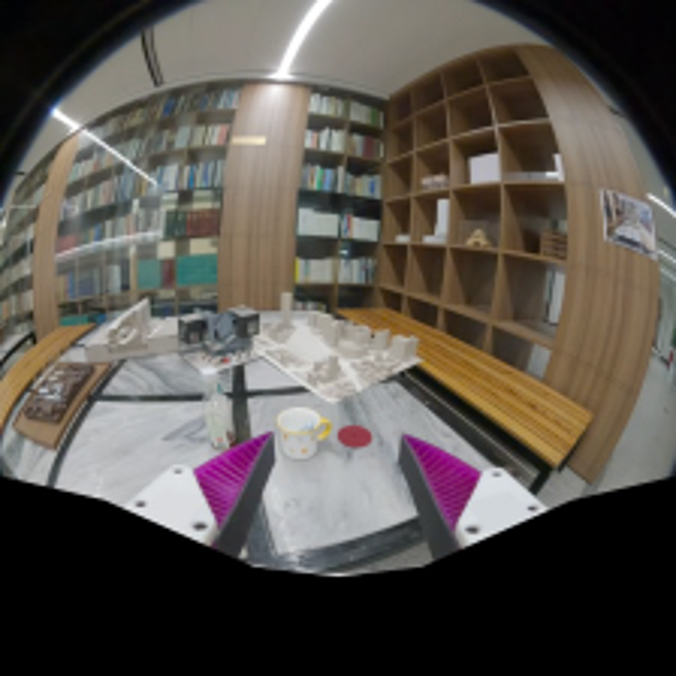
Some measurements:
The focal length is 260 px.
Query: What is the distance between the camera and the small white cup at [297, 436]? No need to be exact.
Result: The distance between the lens and the small white cup at [297, 436] is 53 cm.
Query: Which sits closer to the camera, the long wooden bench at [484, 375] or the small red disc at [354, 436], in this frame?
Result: Looking at the long wooden bench at [484, 375] and the small red disc at [354, 436], what sits nearer the lens is the small red disc.
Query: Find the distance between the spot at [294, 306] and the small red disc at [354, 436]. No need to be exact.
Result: Straight-line distance, the spot at [294, 306] to the small red disc at [354, 436]: 229 cm.
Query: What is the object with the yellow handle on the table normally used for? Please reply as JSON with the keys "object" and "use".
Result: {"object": "mug", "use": "holding drinks"}
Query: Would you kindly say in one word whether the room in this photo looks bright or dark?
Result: Bright
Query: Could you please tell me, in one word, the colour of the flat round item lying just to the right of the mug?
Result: Red
